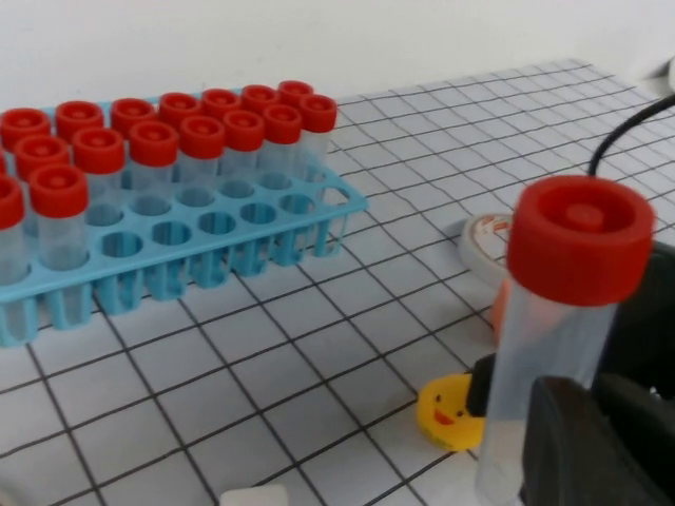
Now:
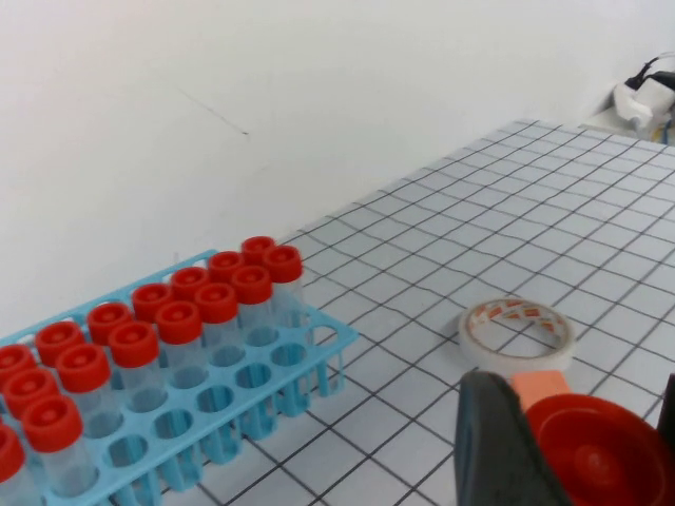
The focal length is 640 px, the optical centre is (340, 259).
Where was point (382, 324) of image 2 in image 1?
[389, 208]
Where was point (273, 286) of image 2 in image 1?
[302, 132]
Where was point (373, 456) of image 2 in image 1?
[351, 320]
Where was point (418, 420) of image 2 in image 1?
[401, 300]
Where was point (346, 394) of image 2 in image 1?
[338, 260]
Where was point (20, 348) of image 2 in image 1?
[39, 114]
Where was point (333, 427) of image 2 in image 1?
[319, 285]
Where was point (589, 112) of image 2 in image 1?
[643, 72]
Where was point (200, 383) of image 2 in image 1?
[206, 205]
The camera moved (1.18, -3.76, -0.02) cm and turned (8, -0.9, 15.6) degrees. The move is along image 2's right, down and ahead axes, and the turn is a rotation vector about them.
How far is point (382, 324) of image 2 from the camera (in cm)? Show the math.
Same point in image 1: (389, 208)
Lens distortion: small
Without the rotation = (389, 208) rotated by (-8, 0.9, -15.6) degrees = (395, 284)
Parallax in y = 284 - 324 = -40 px
Pixels from centre = 284 - 259 = 25 px
Depth = (focal length * move down - pixels from centre * move ahead) / parallax = (640 * (-3.76) - 25 * (-0.02)) / (-40) = (-2406.4 - (-0.5)) / (-40) = -2405.9 / (-40) = 60.1 cm
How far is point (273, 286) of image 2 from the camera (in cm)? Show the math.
Same point in image 1: (302, 132)
Lens distortion: small
Without the rotation = (302, 132) rotated by (-8, 0.9, -15.6) degrees = (292, 235)
Parallax in y = 235 - 286 = -51 px
Pixels from centre = 235 - 259 = -24 px
Depth = (focal length * move down - pixels from centre * move ahead) / parallax = (640 * (-3.76) - (-24) * (-0.02)) / (-51) = (-2406.4 - 0.48) / (-51) = -2406.88 / (-51) = 47.2 cm
